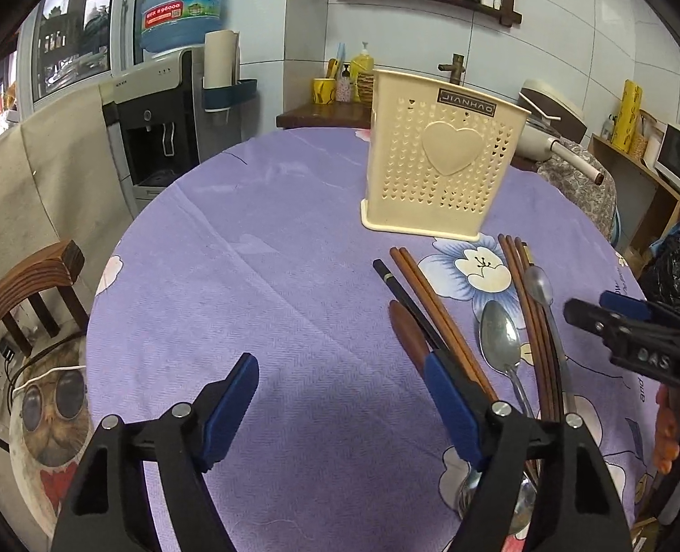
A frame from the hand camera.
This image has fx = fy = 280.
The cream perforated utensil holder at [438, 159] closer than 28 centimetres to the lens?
Yes

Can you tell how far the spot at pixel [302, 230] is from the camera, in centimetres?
26.0 centimetres

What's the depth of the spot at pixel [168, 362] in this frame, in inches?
5.9 inches

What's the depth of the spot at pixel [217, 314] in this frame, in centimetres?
18.3 centimetres

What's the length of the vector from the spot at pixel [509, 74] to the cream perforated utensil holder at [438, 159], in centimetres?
109.6 centimetres

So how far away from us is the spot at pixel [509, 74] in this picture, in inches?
29.1 inches

